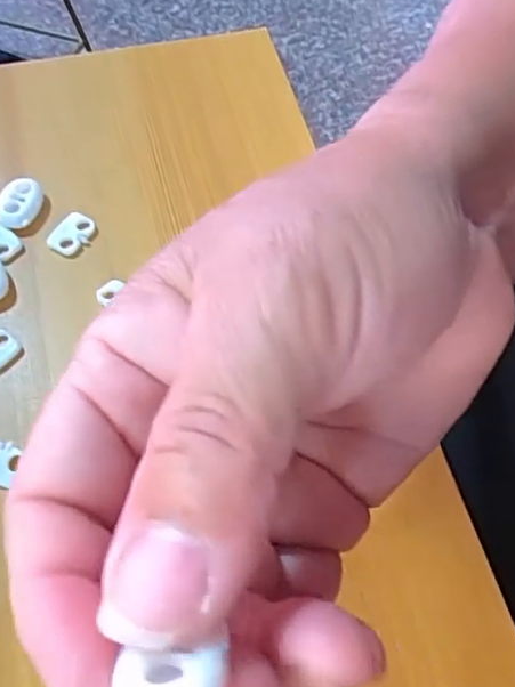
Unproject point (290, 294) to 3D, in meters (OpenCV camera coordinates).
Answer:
(0.005, -0.008, 0.105)

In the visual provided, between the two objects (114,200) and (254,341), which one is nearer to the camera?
(254,341)

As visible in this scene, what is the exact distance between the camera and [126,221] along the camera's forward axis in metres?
0.257

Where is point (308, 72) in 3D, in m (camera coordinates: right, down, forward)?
(0.085, -0.453, 1.117)

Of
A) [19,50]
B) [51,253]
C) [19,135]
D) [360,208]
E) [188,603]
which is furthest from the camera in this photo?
[19,50]

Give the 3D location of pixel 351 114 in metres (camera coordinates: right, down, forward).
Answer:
(0.145, -0.358, 1.050)

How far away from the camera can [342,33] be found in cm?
116.5

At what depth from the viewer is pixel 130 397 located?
12.0 cm

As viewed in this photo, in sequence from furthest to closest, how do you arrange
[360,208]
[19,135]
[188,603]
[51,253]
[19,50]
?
[19,50]
[19,135]
[51,253]
[360,208]
[188,603]

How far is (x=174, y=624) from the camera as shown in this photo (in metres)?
0.088

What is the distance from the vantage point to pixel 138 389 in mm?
120

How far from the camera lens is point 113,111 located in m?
0.287

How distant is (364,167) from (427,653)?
13.9 cm

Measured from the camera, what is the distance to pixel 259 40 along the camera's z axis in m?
0.308

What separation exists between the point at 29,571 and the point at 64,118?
0.231 metres

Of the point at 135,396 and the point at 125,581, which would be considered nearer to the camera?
the point at 125,581

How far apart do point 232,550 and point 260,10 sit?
1280 mm

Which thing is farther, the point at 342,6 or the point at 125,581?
the point at 342,6

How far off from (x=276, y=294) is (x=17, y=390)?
0.455 feet

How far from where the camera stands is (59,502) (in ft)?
0.363

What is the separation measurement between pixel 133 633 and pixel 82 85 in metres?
0.265

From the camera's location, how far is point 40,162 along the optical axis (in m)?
0.266
